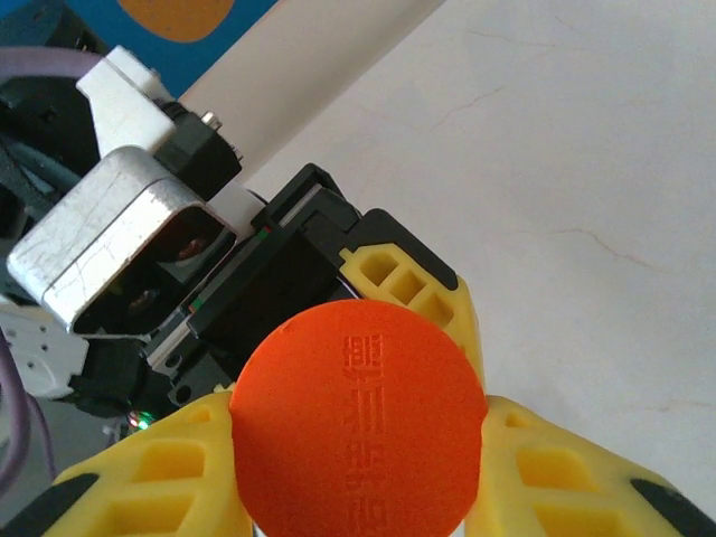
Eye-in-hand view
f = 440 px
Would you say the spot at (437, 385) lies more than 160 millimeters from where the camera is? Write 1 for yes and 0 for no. 0
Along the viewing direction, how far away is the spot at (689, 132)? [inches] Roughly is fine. about 15 inches
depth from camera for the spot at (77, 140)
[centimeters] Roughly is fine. about 16 centimeters
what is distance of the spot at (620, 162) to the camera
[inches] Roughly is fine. about 16 inches
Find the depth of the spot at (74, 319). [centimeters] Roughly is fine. about 9 centimeters
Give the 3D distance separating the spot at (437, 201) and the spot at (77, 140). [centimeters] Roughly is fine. about 38 centimeters
